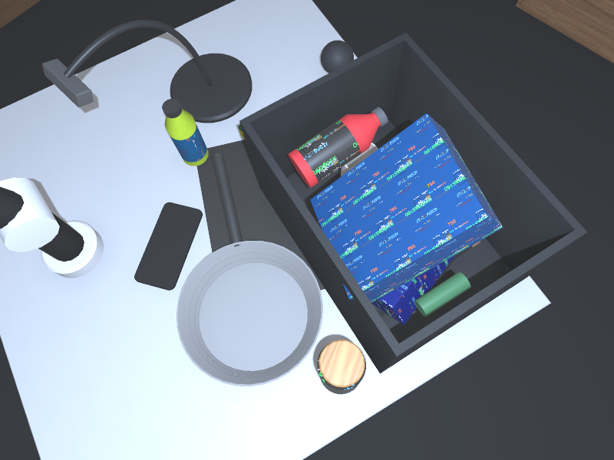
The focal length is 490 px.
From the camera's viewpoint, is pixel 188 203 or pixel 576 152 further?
pixel 576 152

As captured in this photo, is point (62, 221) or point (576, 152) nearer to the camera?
point (62, 221)

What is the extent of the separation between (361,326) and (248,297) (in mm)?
229

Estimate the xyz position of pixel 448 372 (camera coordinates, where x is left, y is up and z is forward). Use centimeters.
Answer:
(-40.9, -41.1, 141.1)

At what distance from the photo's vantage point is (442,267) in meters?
0.742

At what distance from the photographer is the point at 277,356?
0.806 meters

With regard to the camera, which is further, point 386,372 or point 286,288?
point 286,288

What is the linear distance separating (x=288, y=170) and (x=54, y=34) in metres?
1.582

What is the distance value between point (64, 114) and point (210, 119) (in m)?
0.312

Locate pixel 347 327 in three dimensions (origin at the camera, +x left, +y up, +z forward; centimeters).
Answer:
(-6.8, -16.5, 82.3)

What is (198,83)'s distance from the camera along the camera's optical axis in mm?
1003

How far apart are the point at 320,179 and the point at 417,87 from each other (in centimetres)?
22.1

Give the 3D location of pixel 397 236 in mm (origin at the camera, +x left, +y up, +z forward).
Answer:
(-114, -8, 620)

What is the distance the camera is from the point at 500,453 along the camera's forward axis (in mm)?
1327

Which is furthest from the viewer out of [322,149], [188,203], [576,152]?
[576,152]

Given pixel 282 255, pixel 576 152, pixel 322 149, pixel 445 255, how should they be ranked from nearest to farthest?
pixel 445 255 < pixel 322 149 < pixel 282 255 < pixel 576 152

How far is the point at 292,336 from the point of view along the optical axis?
817mm

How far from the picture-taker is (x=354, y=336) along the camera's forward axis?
2.681ft

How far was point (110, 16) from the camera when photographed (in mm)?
1977

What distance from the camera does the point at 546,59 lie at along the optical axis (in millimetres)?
1798

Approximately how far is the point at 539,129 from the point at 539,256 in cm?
124.1

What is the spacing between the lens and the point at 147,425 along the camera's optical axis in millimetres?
781

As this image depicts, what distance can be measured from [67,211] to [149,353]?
32.6 cm
